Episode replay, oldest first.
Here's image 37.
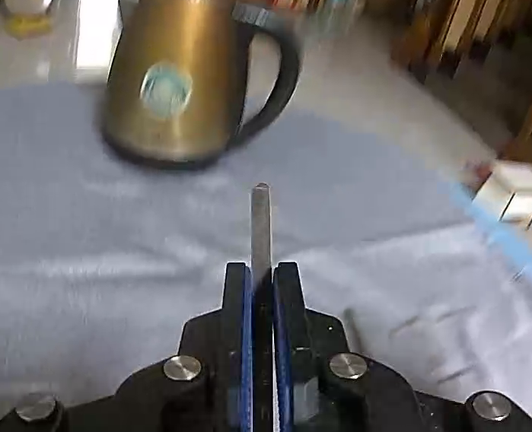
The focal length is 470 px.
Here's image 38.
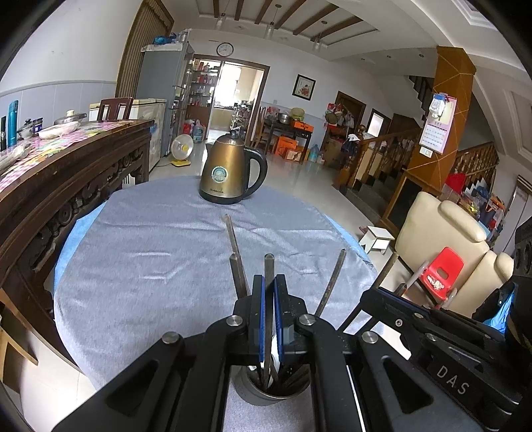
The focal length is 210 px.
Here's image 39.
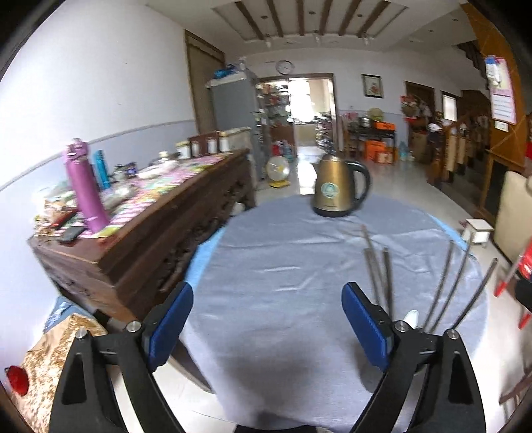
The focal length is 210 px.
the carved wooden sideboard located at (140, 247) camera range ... 0.35 m
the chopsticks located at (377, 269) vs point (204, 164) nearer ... the chopsticks located at (377, 269)
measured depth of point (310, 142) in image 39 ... 4.60 m
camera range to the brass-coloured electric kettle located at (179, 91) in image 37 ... 0.46 m
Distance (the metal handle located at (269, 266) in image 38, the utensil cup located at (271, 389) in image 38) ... 0.17 m
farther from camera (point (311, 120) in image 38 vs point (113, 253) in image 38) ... point (311, 120) in image 38
